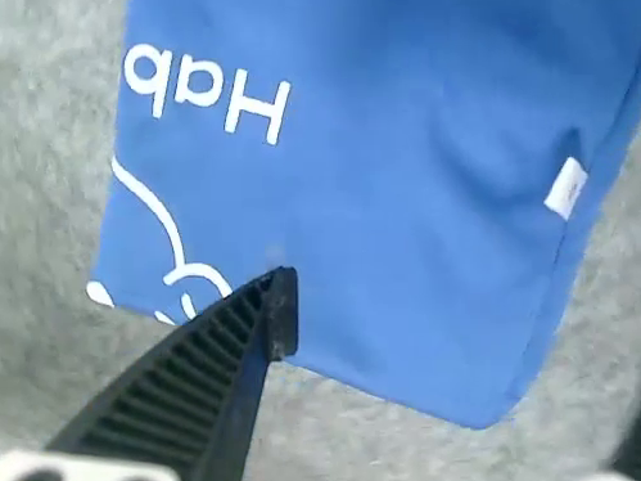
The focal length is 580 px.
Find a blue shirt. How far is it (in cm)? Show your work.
Location: (429, 75)
Edge pixels: (119, 101), (621, 162)
Span in the image = √((621 − 119)² + (162 − 101)²) = 506 px
Real span ≈ 16.6 cm
Depth = focal length × real span / span in the image = 580 × 16.6 / 506 = 19.0 cm
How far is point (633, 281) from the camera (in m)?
0.194
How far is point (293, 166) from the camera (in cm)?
19.6
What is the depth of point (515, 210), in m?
0.189
